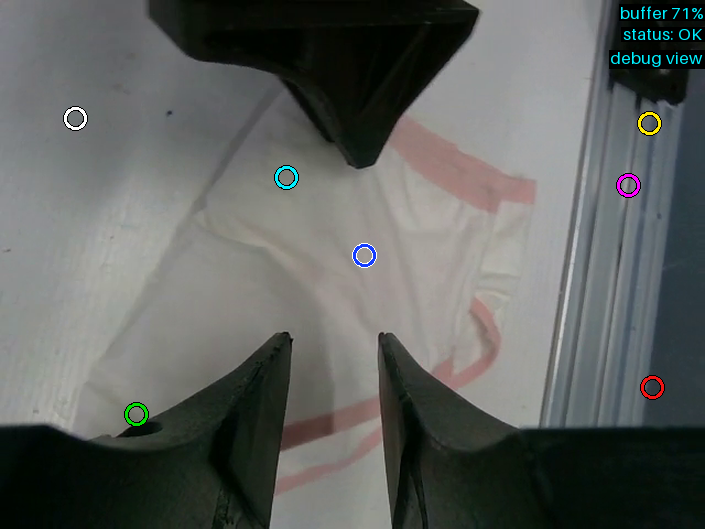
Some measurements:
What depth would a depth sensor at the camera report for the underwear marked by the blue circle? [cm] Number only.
22.5
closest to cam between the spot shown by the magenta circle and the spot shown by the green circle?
spot shown by the green circle
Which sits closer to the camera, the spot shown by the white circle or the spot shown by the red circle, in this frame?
spot shown by the white circle
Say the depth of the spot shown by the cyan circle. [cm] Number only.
20.9
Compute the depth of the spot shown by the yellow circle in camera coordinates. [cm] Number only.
31.3
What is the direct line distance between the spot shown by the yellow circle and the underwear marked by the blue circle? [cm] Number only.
25.0
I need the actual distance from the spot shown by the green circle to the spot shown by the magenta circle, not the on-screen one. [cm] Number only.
33.5
